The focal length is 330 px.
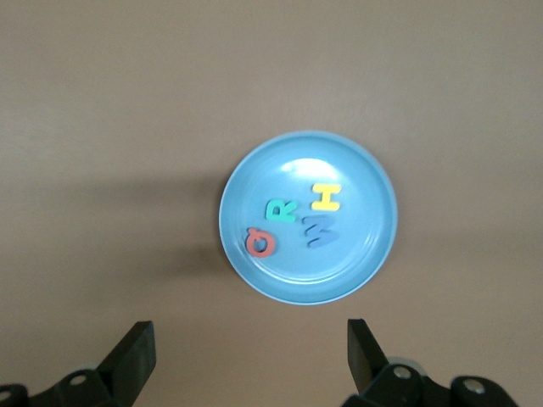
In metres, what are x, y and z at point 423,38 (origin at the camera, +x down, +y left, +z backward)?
(-0.183, -0.165, -0.358)

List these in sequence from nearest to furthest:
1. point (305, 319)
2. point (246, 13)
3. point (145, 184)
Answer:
point (246, 13), point (145, 184), point (305, 319)

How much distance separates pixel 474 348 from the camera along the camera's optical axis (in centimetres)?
41.7

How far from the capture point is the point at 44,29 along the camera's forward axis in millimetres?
357

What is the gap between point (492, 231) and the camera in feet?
1.286

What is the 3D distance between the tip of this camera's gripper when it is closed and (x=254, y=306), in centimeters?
25.4

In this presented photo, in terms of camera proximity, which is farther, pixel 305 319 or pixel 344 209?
pixel 305 319

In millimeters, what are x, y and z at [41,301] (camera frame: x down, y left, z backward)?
(121, 289, -406)

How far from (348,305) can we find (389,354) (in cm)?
8.7

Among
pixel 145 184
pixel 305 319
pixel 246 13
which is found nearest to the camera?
pixel 246 13

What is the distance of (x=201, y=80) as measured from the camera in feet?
1.200

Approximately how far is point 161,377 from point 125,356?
359mm

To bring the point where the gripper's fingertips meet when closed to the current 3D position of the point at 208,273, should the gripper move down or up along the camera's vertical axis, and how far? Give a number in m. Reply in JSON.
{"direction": "down", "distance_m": 0.024}

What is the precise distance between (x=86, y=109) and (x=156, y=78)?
88 millimetres

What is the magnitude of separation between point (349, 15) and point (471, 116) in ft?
0.586

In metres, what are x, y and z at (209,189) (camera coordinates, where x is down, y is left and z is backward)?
(-0.018, 0.074, -0.385)

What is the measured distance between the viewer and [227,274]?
0.401 m

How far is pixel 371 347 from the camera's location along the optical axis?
0.396ft

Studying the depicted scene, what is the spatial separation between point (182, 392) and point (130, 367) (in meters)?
0.360

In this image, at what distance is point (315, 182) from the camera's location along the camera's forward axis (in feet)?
1.244

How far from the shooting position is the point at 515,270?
0.400 m

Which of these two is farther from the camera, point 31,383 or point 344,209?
point 31,383

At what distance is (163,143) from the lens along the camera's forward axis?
37.6 centimetres

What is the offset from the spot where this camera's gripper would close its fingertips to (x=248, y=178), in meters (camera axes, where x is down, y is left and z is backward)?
(-0.090, 0.018, -0.210)

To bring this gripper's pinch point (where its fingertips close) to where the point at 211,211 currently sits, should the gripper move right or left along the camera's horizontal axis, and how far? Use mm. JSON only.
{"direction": "left", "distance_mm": 62}

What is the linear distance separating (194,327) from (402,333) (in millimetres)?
263
